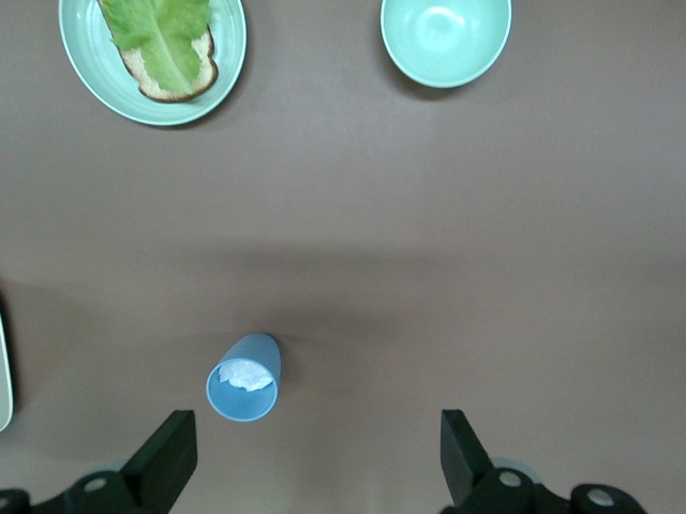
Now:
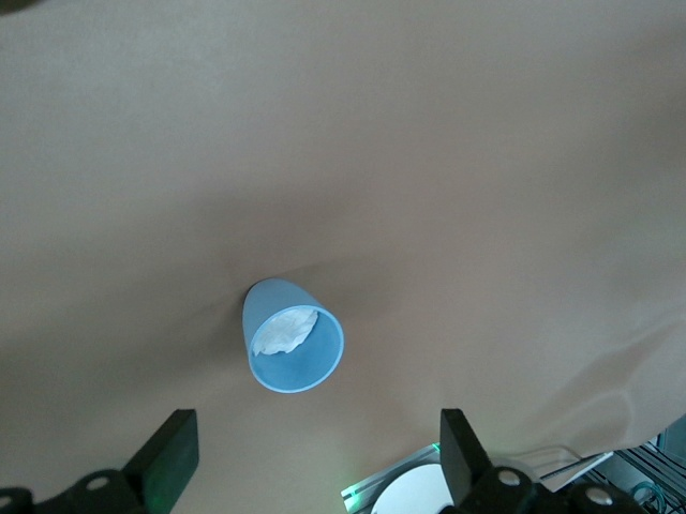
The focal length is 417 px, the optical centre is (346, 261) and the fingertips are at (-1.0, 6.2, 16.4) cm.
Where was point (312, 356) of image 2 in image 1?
[258, 401]
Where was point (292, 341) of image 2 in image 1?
[253, 384]
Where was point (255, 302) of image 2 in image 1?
[238, 345]
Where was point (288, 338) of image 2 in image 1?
[251, 381]
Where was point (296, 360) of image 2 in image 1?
[247, 398]
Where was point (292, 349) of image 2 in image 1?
[251, 390]
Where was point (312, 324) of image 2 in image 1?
[270, 380]
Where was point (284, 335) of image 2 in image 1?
[249, 377]
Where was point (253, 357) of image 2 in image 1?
[216, 380]
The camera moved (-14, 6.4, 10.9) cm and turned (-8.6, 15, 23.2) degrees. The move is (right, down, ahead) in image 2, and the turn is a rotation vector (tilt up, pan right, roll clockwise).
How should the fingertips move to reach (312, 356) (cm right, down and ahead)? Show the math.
Same point in image 1: (258, 401)
Lens distortion: small
Corrected for the turn = (258, 401) rotated by (8.6, -15, -23.2) degrees = (199, 389)
Disparity in x = 199 − 312 = -113 px
Pixels from centre = 199 − 346 = -147 px
Depth = (focal length × move right − pixels from centre × move ahead) / disparity = (417 × (-14) − (-147) × 10.9) / (-113) = (-5838 − (-1602.3)) / (-113) = -4235.7 / (-113) = 37.5 cm
Right of the camera = (x − centre x) × depth / focal length = (312 − 346) × 37.5 / 417 = -3.1 cm
Down from the camera = (y − centre y) × depth / focal length = (356 − 261) × 37.5 / 417 = 8.5 cm
From the fingertips = (right, down, depth) − fingertips = (-3.1, 8.5, 37.5) − (-1.0, 6.2, 16.4) = (-2.1, 2.3, 21.1) cm
Between the fingers? no
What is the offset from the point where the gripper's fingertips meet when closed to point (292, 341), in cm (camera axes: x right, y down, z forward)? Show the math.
Same point in image 1: (253, 384)
Lens distortion: small
Corrected for the turn = (253, 384) rotated by (8.6, -15, -23.2) degrees = (186, 376)
Disparity in x = 186 − 292 = -106 px
Pixels from centre = 186 − 346 = -160 px
Depth = (focal length × move right − pixels from centre × move ahead) / disparity = (417 × (-14) − (-160) × 10.9) / (-106) = (-5838 − (-1744)) / (-106) = -4094 / (-106) = 38.6 cm
Right of the camera = (x − centre x) × depth / focal length = (292 − 346) × 38.6 / 417 = -5.0 cm
Down from the camera = (y − centre y) × depth / focal length = (341 − 261) × 38.6 / 417 = 7.4 cm
From the fingertips = (right, down, depth) − fingertips = (-5.0, 7.4, 38.6) − (-1.0, 6.2, 16.4) = (-4.0, 1.2, 22.2) cm
Between the fingers? no
